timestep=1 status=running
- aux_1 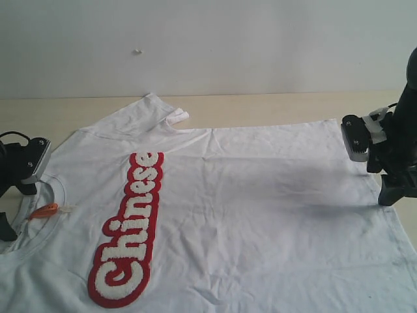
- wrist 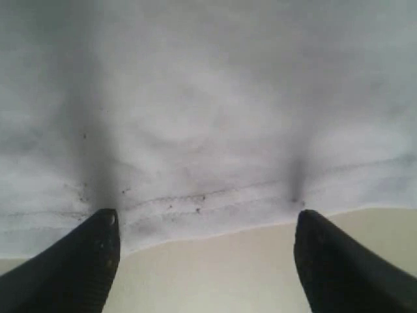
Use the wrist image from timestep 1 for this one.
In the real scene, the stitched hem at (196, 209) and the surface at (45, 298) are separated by 7.8 cm, point to point.
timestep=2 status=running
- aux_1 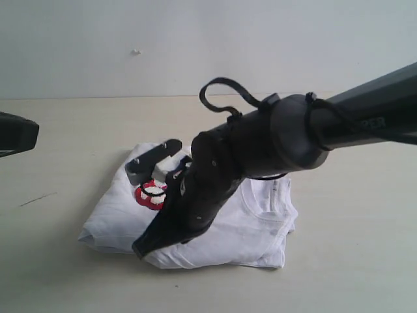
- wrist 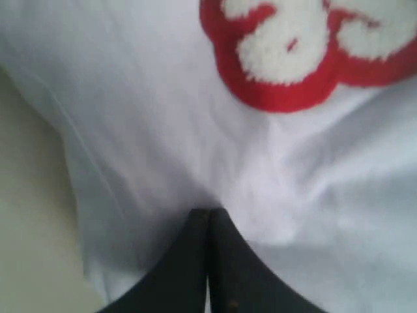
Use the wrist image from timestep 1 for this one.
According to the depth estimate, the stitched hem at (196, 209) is 14.0 cm from the camera.
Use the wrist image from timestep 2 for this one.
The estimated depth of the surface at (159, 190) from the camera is 12.5 cm.
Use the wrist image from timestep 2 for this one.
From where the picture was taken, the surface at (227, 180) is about 12.3 cm away.
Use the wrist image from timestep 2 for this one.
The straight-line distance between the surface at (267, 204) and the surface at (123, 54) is 7.8 cm.
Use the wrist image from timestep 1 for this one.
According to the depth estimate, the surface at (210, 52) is 11.8 cm from the camera.
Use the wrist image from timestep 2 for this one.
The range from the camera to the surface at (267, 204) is 12.7 cm.
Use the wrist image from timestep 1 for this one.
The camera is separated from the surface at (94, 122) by 12.6 cm.
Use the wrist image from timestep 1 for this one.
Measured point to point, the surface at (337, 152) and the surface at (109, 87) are 9.4 cm apart.
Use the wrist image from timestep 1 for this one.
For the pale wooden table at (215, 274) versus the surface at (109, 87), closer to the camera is the surface at (109, 87).
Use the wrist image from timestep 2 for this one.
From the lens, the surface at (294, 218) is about 13.0 cm away.
